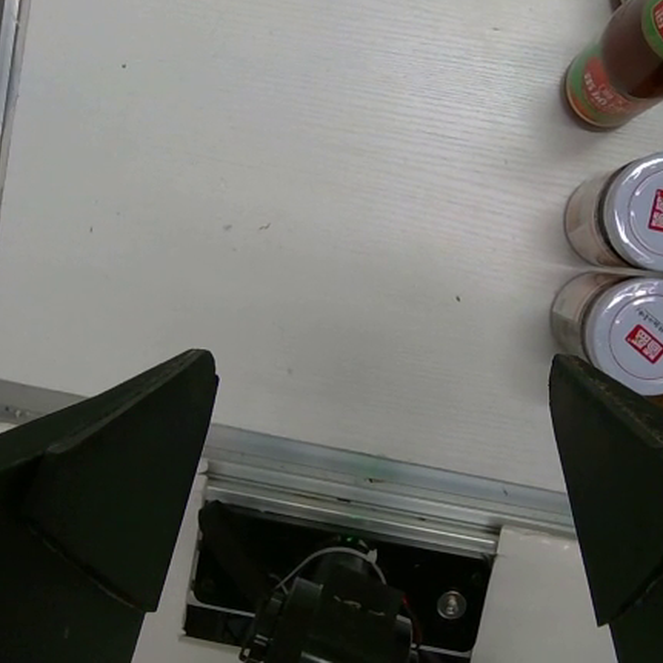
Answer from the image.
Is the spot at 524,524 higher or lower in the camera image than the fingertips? The spot at 524,524 is lower in the camera image.
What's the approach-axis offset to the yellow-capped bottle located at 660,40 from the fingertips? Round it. 17cm from the fingertips.
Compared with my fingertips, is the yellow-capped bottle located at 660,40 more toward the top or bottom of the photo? The yellow-capped bottle located at 660,40 is closer to the top edge than the fingertips.
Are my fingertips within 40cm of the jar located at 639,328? yep
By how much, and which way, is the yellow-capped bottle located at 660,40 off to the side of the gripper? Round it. It's 12cm to the right.
